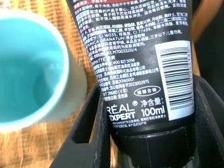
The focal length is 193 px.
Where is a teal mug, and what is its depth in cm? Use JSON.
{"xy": [2, 71], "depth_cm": 16.9}
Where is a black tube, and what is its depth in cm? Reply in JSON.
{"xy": [142, 59], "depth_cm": 9.0}
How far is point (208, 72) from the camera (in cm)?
24.0
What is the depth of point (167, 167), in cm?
9.4
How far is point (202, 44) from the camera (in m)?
0.25
